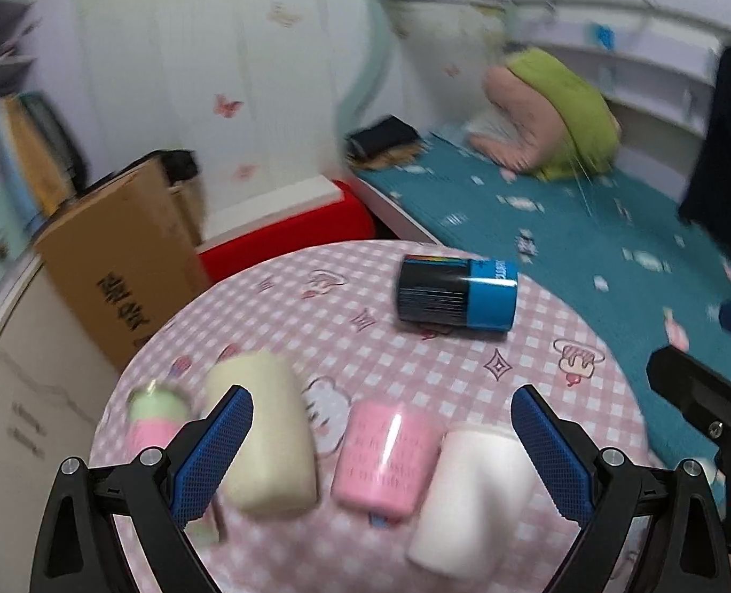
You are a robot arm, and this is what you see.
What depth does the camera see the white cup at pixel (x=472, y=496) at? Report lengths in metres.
Its depth is about 0.144 metres.
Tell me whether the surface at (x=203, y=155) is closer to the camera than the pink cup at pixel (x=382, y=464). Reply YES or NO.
NO.
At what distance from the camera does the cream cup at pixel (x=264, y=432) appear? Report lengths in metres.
It's about 0.189 metres away.
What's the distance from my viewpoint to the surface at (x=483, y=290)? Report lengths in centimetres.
I'd estimate 26.9 centimetres.
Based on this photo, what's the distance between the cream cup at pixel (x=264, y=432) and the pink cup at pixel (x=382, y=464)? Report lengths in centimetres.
Somewhere around 7.6 centimetres.
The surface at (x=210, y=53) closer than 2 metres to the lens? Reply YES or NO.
YES.
